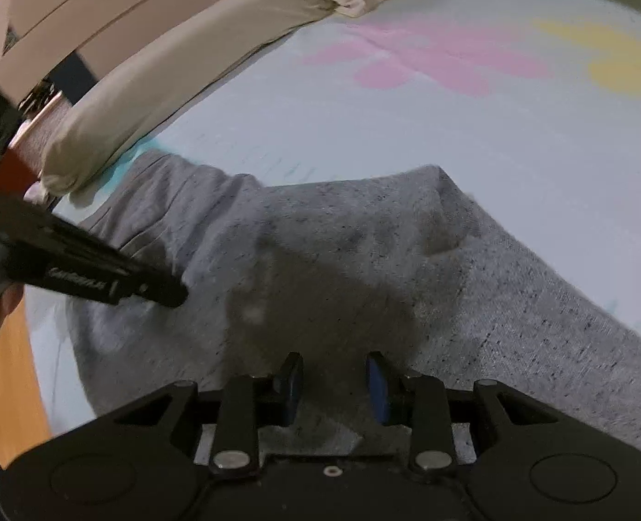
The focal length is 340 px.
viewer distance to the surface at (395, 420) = 88 millimeters
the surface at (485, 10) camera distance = 415 millimeters
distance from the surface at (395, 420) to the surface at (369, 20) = 587 millimeters
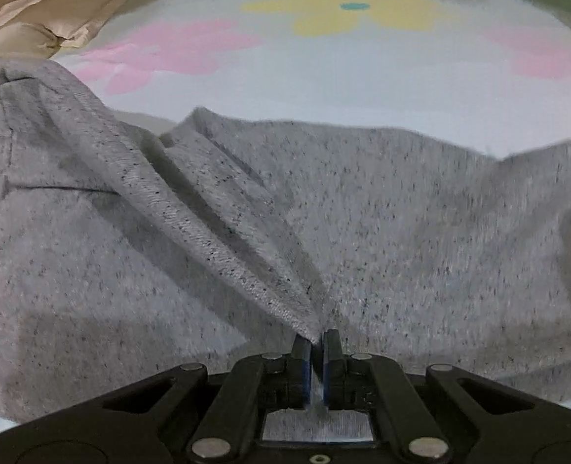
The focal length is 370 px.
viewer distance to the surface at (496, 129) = 278 millimeters
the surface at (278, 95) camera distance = 315 millimeters
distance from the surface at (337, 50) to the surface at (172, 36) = 232 millimeters
